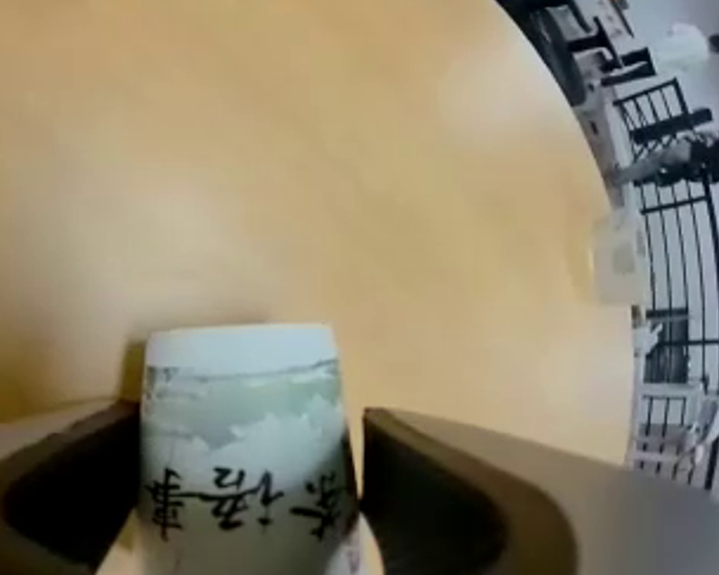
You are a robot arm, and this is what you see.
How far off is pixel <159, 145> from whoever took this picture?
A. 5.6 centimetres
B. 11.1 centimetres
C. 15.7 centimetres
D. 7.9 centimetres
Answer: B
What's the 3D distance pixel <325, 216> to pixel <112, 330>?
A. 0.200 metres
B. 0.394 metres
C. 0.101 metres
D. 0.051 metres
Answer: C
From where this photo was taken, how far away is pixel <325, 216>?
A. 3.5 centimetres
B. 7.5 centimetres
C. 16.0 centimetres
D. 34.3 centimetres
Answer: C
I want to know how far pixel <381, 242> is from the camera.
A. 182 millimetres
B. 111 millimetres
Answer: A
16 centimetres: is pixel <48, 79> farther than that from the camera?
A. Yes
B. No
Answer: B
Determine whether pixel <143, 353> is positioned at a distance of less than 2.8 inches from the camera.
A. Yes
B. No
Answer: B
